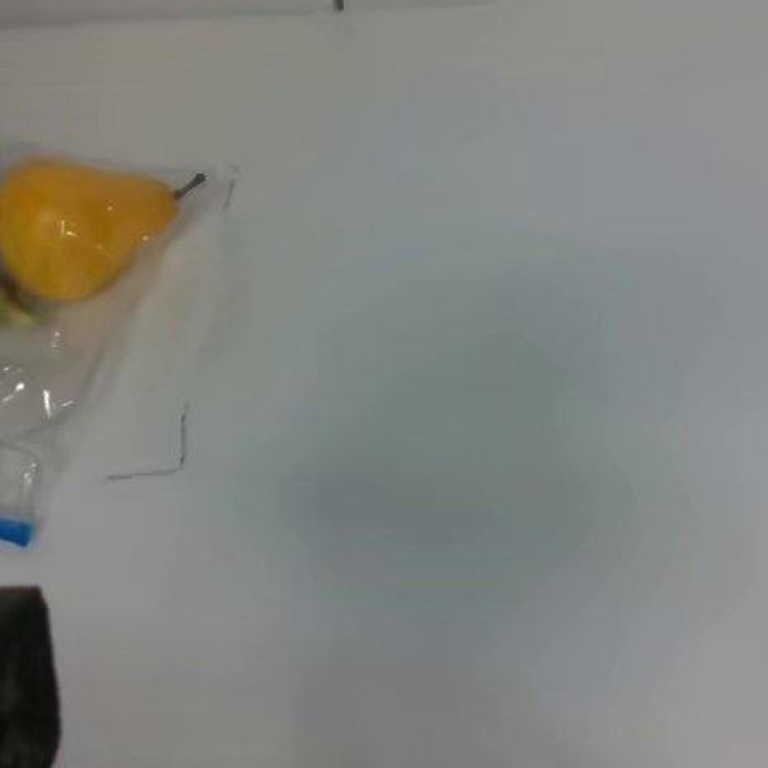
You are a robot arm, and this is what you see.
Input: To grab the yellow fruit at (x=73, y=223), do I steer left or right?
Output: left
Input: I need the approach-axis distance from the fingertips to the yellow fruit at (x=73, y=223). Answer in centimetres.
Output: 39.8
